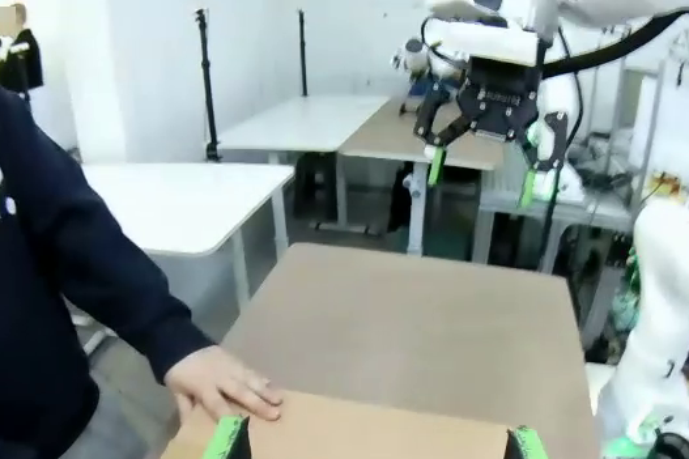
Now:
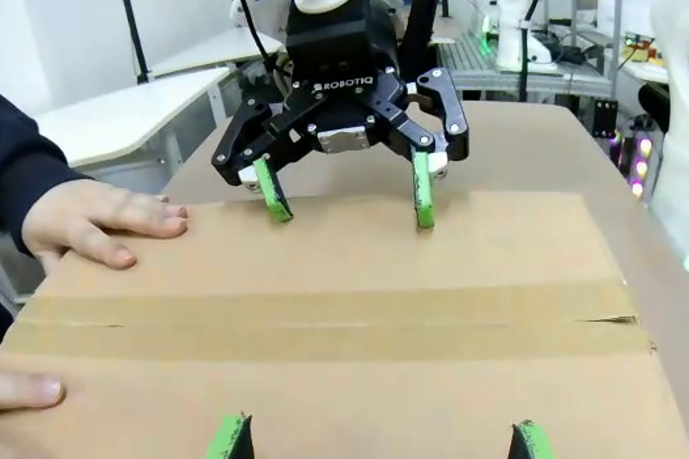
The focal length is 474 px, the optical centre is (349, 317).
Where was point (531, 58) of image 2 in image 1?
[562, 188]
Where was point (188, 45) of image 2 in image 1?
[254, 108]
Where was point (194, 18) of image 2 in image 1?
[262, 82]
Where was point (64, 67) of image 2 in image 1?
[141, 122]
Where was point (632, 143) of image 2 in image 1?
hidden
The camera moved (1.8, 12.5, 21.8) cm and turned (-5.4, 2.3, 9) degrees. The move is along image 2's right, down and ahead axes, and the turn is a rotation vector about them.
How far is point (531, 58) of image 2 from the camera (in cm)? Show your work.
Match in image 1: (562, 188)
Lens distortion: too large to triangulate
Estimated depth ≈ 133.8 cm
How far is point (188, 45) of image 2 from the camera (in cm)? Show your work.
Match in image 1: (254, 108)
Lens distortion: too large to triangulate
Estimated depth ≈ 210.8 cm
